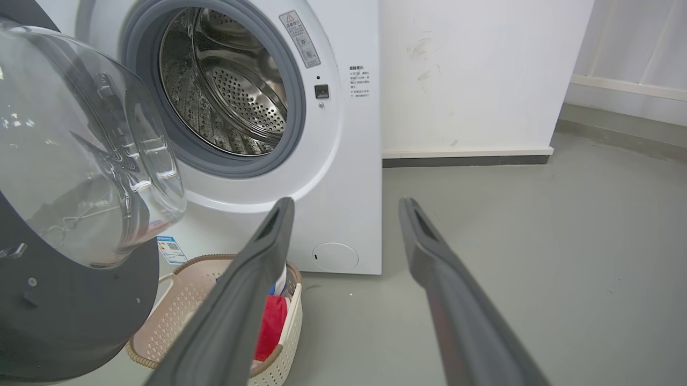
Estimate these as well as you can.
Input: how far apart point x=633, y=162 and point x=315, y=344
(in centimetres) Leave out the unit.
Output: 136.7
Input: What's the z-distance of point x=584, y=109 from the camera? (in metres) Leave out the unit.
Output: 1.289
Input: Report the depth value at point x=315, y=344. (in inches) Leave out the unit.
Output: 22.5
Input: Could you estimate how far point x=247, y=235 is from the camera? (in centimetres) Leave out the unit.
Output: 63.5
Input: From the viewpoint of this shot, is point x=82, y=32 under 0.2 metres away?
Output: no
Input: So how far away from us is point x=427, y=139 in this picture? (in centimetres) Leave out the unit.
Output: 105.6
